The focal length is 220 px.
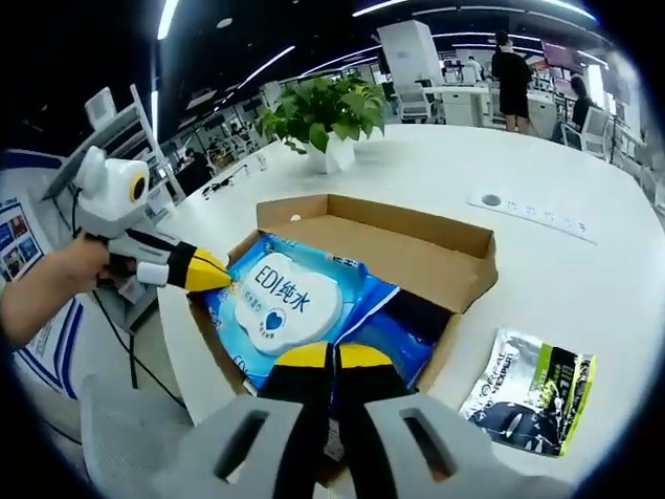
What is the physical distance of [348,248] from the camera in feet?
0.86

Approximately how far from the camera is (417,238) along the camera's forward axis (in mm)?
309

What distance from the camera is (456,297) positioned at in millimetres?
158

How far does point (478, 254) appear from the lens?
0.803 ft

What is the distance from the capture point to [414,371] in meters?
0.15

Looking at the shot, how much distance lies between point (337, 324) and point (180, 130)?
7201mm

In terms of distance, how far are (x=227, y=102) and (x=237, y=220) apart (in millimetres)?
6664

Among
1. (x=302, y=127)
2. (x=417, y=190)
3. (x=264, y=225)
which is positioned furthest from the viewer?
(x=302, y=127)

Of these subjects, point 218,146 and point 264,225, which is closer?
point 264,225

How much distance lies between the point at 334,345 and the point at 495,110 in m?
3.03

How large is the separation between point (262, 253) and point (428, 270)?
17.0 cm

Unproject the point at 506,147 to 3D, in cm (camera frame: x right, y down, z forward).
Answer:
(55.3, -32.2, 48.1)

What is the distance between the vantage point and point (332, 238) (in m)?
0.30

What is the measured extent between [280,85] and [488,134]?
6.71 metres

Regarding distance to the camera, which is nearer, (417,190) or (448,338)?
(448,338)

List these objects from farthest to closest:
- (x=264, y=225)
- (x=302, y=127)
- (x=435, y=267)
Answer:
(x=302, y=127) > (x=264, y=225) > (x=435, y=267)

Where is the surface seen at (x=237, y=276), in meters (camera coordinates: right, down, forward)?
(-0.096, 0.027, 0.207)

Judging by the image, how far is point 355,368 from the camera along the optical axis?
8.2cm

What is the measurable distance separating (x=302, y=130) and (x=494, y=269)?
0.55 meters

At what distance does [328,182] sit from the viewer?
597 millimetres

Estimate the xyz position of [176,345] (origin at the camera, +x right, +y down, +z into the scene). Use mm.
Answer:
(-293, 182, 309)

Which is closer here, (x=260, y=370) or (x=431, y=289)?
(x=260, y=370)

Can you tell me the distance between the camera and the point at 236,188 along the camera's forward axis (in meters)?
0.91
